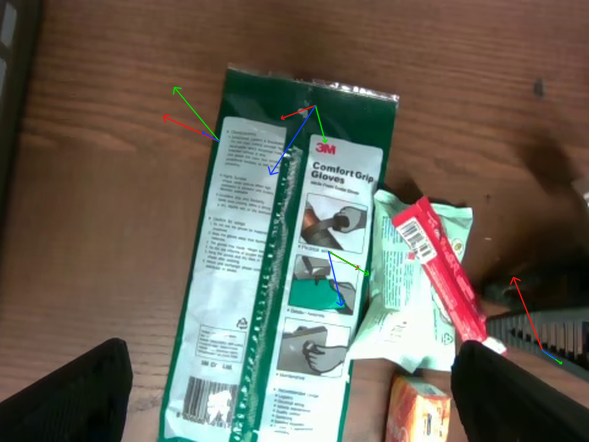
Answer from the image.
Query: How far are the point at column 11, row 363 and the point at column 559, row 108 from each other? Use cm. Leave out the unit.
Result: 47.9
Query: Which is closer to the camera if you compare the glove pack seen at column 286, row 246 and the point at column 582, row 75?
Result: glove pack seen at column 286, row 246
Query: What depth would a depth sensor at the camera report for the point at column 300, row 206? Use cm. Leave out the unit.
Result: 30.0
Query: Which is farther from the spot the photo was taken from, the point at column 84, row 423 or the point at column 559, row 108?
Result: point at column 559, row 108
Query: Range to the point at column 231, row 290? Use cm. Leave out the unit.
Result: 28.7
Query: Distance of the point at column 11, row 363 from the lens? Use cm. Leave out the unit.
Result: 28.0
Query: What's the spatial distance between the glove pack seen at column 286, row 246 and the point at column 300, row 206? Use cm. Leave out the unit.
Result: 3.1
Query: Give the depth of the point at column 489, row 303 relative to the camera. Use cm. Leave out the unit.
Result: 32.4
